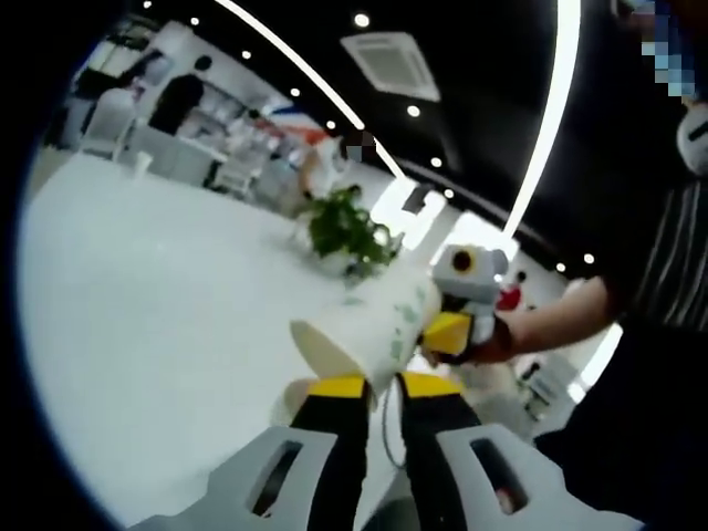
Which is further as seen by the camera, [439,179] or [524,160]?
[439,179]

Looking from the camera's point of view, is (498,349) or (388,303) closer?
(388,303)

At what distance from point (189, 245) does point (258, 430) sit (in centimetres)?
45.9

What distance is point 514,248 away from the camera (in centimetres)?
467.9

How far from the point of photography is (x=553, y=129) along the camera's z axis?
1281mm

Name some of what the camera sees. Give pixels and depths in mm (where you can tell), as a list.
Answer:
- table (156, 321)
- paper cup (376, 325): 118 mm

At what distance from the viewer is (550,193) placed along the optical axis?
2.669 meters

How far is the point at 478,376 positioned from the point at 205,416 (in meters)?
3.372

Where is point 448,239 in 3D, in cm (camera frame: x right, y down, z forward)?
(158.2, -74.9, 515.8)

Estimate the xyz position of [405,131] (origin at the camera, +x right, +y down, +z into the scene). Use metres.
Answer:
(0.488, -2.592, 3.749)

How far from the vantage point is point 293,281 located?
25.51 inches

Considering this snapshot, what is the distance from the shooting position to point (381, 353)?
0.111 metres

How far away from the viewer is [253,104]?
130.22 inches

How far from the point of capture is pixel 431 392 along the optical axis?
88mm

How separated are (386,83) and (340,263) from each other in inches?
93.96

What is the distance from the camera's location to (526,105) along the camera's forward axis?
1.576m

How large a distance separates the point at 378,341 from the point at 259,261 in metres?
0.615

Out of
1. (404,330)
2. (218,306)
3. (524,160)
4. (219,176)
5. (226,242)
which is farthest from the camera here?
(524,160)
